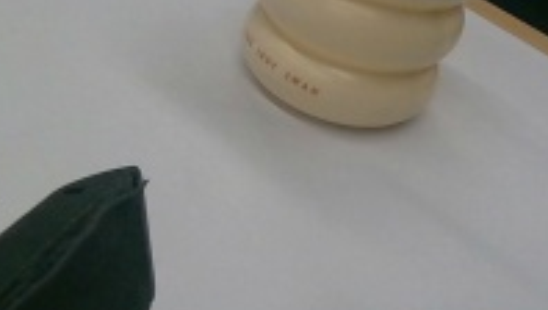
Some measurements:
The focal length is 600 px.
[INFO] distance from camera to the point at (377, 258) (inches): 9
[INFO] distance from camera to the point at (112, 203) (inches): 3
[INFO] distance from camera to the point at (267, 159) (inches): 10
[INFO] distance from camera to the point at (305, 283) (inches): 8
